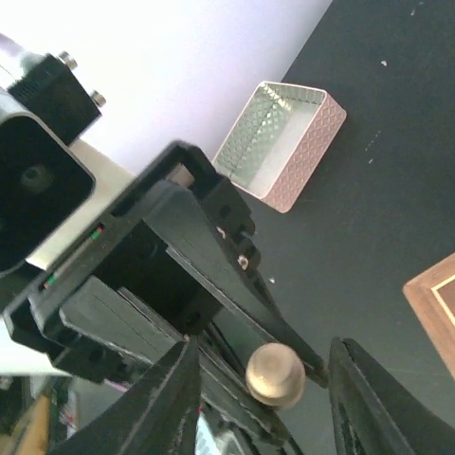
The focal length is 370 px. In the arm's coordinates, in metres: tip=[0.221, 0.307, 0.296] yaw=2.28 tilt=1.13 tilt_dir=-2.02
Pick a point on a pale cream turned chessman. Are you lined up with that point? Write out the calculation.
Pale cream turned chessman: at (275, 374)
Going straight down, the gripper lands at: (264, 357)
Offset right in the image ≈ 0.006 m
Offset up in the image ≈ -0.005 m
Image right, in the arm's axes = (cos(yaw), sin(yaw)) = (cos(2.28), sin(2.28)) = (-0.651, 0.759)
Image up, in the arm's axes = (-sin(yaw), cos(yaw)) = (-0.759, -0.651)
Move = offset right * image right + offset up * image up = 0.006 * (-0.651, 0.759) + (-0.005) * (-0.759, -0.651) = (0.000, 0.008) m
New position = tip + move = (0.221, 0.307) + (0.000, 0.008) = (0.221, 0.315) m
Length of the move = sqrt(0.000^2 + 0.008^2) = 0.008 m
Lined up (within 0.02 m)? 0.008 < 0.02, so yes
